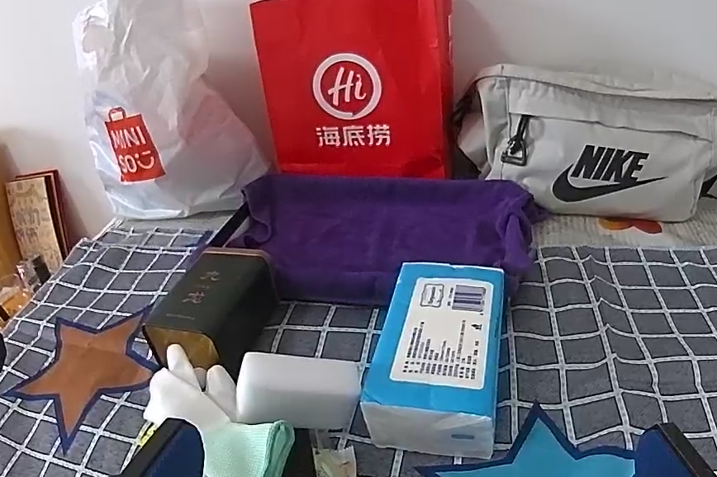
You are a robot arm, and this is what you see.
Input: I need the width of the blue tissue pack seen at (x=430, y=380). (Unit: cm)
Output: Roughly 9.0 centimetres
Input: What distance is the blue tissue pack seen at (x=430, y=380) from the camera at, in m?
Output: Roughly 0.338 metres
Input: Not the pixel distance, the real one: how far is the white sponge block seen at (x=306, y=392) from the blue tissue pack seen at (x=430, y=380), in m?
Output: Roughly 0.083 metres
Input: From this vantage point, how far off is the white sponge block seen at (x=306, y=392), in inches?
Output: Roughly 12.8 inches
